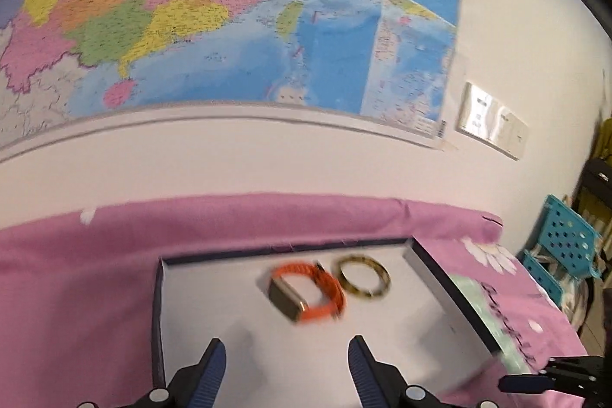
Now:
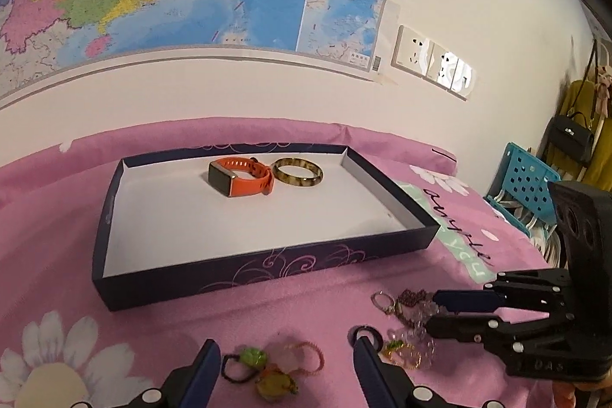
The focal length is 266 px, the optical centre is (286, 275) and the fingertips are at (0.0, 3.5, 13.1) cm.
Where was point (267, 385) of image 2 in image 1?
out of view
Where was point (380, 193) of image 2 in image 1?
[445, 301]
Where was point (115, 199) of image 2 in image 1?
[162, 323]
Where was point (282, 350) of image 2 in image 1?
out of view
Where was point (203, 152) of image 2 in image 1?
[259, 254]
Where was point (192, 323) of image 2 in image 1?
out of view
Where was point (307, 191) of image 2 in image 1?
[375, 304]
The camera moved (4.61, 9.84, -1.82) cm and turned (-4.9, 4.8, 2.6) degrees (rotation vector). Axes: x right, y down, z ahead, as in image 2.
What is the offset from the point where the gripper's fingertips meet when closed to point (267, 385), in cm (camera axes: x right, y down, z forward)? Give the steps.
Same point in image 1: out of view, so can't triangulate
Estimated depth ≈ 13.0 cm
Right of the camera ≈ -1.0 cm
Down from the camera ≈ 5.7 cm
Offset = (right, down, depth) - fingertips = (-1.0, 5.7, 13.0) - (0.0, 3.5, 13.1) = (-1.0, 2.2, -0.1) cm
Is that point where the fingertips would close? no
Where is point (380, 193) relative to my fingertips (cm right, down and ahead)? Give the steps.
Same point in image 1: (445, 301)
Lens distortion: too large to triangulate
Estimated depth ≈ 30.0 cm
Right of the camera ≈ 11.5 cm
Down from the camera ≈ -10.1 cm
Offset = (right, down, depth) - fingertips = (11.5, -10.1, 30.0) - (0.0, 3.5, 13.1) = (11.5, -13.6, 16.9) cm
Is that point where the fingertips would close? no
